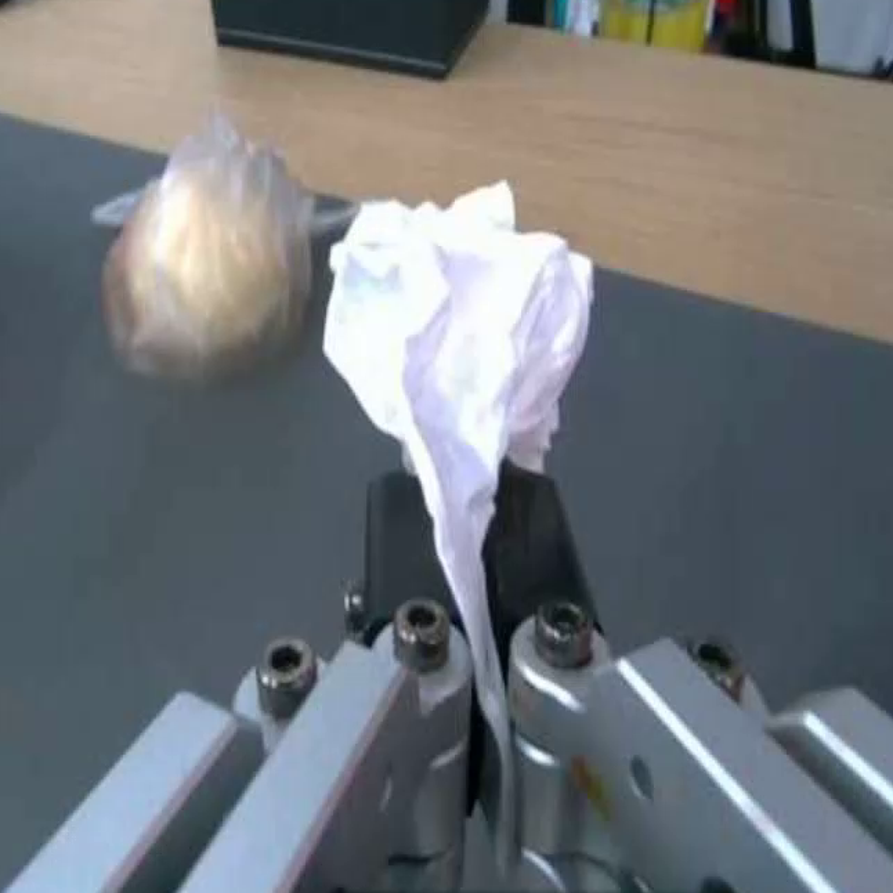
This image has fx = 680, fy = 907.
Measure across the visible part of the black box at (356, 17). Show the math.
Real span ≈ 22.0 cm
Edges: (214, 17), (484, 17)
Span in the image = 484 - 214 = 270 px
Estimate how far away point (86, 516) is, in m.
0.285
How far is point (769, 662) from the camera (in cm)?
23.3
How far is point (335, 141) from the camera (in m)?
0.459
